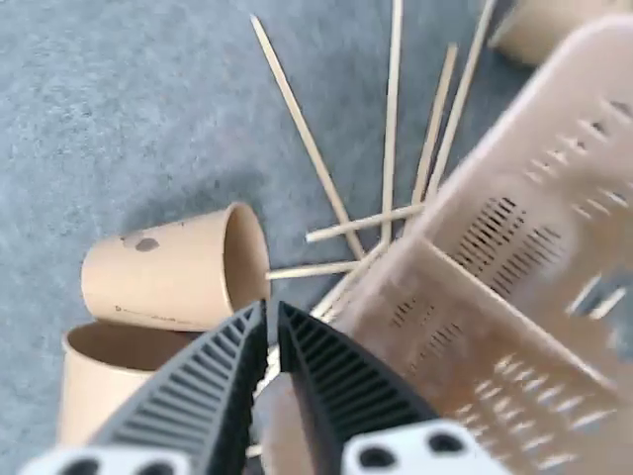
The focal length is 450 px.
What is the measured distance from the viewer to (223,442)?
0.083 metres

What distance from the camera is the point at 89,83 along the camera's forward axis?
0.289 meters

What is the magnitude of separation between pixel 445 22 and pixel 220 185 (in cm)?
17.6

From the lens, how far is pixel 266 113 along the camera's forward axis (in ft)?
0.930

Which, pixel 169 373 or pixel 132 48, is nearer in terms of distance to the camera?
pixel 169 373

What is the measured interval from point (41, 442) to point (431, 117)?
0.317 metres

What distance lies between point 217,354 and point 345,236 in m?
0.180

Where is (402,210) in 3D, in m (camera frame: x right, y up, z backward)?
(0.054, 0.017, -0.276)

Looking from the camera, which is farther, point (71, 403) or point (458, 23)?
point (458, 23)

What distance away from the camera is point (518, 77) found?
279 millimetres

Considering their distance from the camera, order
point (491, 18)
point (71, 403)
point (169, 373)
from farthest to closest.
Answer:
point (491, 18), point (71, 403), point (169, 373)

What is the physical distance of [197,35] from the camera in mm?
288

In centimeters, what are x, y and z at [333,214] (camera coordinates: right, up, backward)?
(1.2, 1.5, -27.8)

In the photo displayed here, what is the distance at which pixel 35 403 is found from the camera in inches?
11.02

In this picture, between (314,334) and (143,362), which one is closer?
(314,334)

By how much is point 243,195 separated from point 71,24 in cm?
16.0

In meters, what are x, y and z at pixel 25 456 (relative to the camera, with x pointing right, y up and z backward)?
(-0.181, -0.137, -0.279)

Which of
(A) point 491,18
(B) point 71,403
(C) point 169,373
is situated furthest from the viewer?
(A) point 491,18

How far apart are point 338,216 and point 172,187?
0.106m

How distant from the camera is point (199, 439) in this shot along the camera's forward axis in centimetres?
8.1

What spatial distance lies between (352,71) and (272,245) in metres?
0.121

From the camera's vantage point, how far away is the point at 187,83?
286mm

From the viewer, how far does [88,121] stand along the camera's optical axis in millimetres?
287
